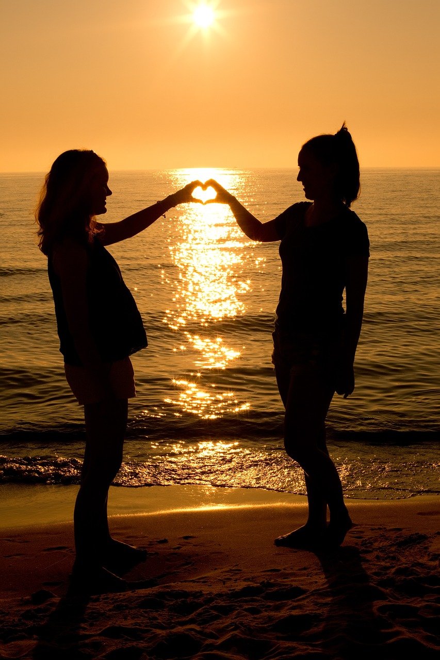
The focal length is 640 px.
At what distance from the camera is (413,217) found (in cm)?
4428

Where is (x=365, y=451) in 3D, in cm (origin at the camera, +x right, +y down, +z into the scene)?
(158, 132, 691)

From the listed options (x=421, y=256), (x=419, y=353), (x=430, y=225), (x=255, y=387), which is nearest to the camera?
(x=255, y=387)

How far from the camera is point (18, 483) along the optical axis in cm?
598

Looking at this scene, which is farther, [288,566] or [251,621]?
[288,566]

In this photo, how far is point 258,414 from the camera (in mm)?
8164

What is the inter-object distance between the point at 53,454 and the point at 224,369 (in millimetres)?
4357

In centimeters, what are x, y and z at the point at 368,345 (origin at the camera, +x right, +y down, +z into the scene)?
(292, 30, 1252)

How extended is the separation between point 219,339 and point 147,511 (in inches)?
340

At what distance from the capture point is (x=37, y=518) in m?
5.05

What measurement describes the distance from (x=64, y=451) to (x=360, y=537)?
12.8 feet

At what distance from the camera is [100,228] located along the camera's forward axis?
11.9ft

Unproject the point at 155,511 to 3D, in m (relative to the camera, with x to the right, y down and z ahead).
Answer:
(-0.52, 1.44, 5.06)

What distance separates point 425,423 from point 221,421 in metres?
2.49

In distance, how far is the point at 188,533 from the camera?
175 inches

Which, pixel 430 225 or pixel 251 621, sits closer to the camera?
pixel 251 621

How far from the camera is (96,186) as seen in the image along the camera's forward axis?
330 centimetres

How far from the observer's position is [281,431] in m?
7.57

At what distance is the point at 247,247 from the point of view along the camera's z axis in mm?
33062

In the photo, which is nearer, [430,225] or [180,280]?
[180,280]

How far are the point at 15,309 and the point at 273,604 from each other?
583 inches

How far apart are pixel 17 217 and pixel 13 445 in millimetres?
40569

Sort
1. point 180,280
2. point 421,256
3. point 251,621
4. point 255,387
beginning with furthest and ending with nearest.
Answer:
point 421,256 > point 180,280 > point 255,387 > point 251,621
